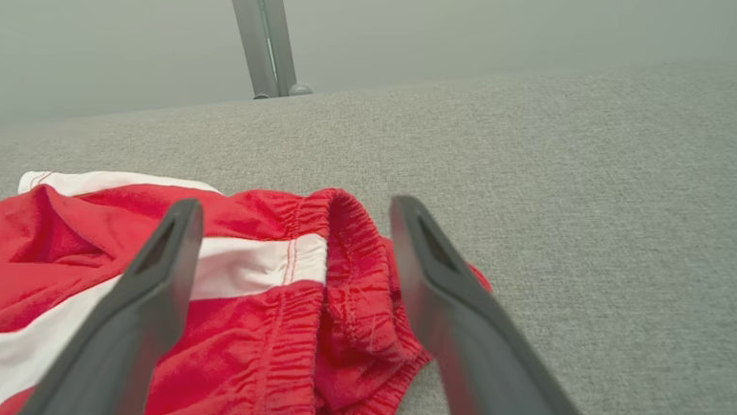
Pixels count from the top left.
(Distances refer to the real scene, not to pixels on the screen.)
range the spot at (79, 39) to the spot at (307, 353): 29 in
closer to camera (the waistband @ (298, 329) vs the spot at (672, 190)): the waistband @ (298, 329)
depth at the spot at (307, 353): 6 in
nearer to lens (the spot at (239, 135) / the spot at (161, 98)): the spot at (239, 135)
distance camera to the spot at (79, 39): 26 in
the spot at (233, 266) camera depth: 7 in
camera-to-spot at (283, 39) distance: 27 in
